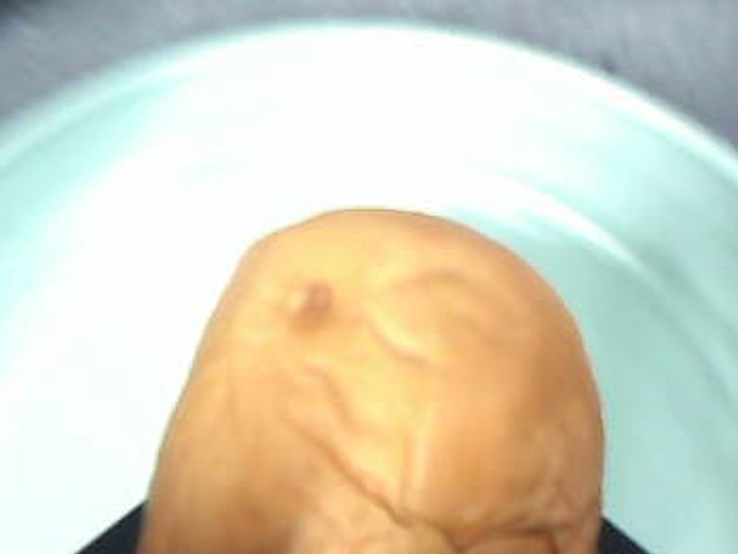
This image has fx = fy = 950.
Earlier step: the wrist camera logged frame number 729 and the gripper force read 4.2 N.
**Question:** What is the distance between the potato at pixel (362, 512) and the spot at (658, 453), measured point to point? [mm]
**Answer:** ~94 millimetres

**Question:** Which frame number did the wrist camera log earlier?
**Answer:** The wrist camera logged frame number 729.

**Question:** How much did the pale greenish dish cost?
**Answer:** I can't tell the price of the dish from a photo.

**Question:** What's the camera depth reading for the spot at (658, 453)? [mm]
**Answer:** ~166 millimetres

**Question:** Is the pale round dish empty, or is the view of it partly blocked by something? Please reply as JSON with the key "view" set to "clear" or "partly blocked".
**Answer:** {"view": "partly blocked"}

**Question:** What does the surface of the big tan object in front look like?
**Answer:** It is wrinkled and creased, with a small dark dimple near the upper left.

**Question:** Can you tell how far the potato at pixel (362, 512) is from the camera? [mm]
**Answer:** ~86 millimetres

